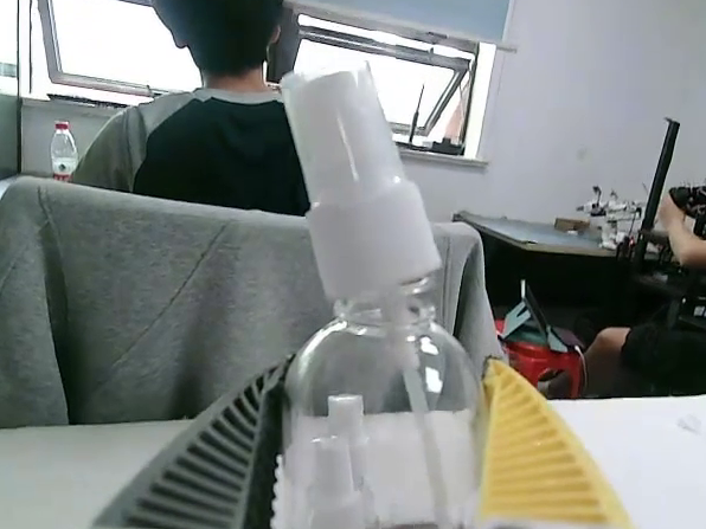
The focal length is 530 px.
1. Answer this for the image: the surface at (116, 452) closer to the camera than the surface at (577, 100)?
Yes
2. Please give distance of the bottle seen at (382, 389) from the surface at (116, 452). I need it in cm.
40
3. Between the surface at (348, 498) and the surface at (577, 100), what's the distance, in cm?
271
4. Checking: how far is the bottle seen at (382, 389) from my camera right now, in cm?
10
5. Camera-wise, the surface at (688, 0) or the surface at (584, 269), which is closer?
surface at (584, 269)
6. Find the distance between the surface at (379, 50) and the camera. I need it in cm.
218
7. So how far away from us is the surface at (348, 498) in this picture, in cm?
10
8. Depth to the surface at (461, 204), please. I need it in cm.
245
